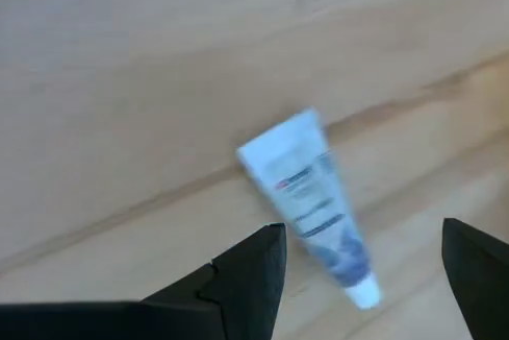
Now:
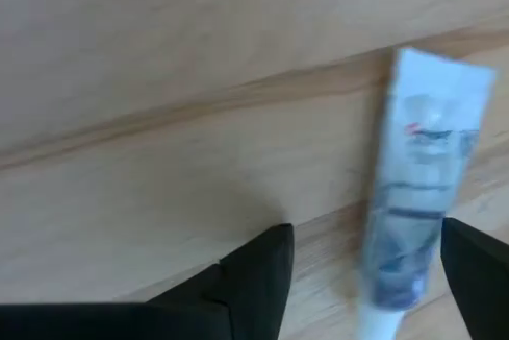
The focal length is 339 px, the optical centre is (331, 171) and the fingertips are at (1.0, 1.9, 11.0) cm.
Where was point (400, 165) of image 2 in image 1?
[291, 206]
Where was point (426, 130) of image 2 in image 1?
[290, 178]
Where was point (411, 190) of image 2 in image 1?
[309, 216]
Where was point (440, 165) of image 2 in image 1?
[316, 190]
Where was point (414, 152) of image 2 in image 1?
[294, 193]
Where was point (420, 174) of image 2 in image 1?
[307, 204]
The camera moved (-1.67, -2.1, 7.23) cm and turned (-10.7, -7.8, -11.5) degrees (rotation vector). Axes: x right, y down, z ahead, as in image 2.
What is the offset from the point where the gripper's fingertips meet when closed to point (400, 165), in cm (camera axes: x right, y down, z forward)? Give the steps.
Same point in image 1: (291, 206)
Lens distortion: small
With the camera's turn undone = (291, 206) rotated by (10.7, 7.8, 11.5) degrees = (337, 139)
Disparity in x = 337 − 400 = -63 px
Pixels from centre = 337 − 331 = 6 px
Depth = (focal length × move right − pixels from centre × move ahead) ÷ disparity = (339 × (-1.67) − 6 × 7.23) ÷ (-63) = (-566.13 − 43.38) ÷ (-63) = -609.51 ÷ (-63) = 9.7 cm
Right of the camera = (x − centre x) × depth ÷ focal length = (400 − 331) × 9.7 ÷ 339 = 2.0 cm
Down from the camera = (y − centre y) × depth ÷ focal length = (165 − 171) × 9.7 ÷ 339 = -0.2 cm
Offset = (right, down, depth) − fingertips = (2.0, -0.2, 9.7) − (1.0, 1.9, 11.0) = (1.0, -2.1, -1.3) cm
Is that point where the fingertips would close? no
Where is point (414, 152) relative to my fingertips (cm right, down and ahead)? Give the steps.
Same point in image 1: (294, 193)
Lens distortion: small
With the camera's turn undone = (294, 193) rotated by (10.7, 7.8, 11.5) degrees = (343, 127)
Disparity in x = 343 − 414 = -71 px
Pixels from centre = 343 − 331 = 12 px
Depth = (focal length × move right − pixels from centre × move ahead) ÷ disparity = (339 × (-1.67) − 12 × 7.23) ÷ (-71) = (-566.13 − 86.76) ÷ (-71) = -652.89 ÷ (-71) = 9.2 cm
Right of the camera = (x − centre x) × depth ÷ focal length = (414 − 331) × 9.2 ÷ 339 = 2.3 cm
Down from the camera = (y − centre y) × depth ÷ focal length = (152 − 171) × 9.2 ÷ 339 = -0.5 cm
Offset = (right, down, depth) − fingertips = (2.3, -0.5, 9.2) − (1.0, 1.9, 11.0) = (1.3, -2.4, -1.8) cm
Is that point where the fingertips would close? no
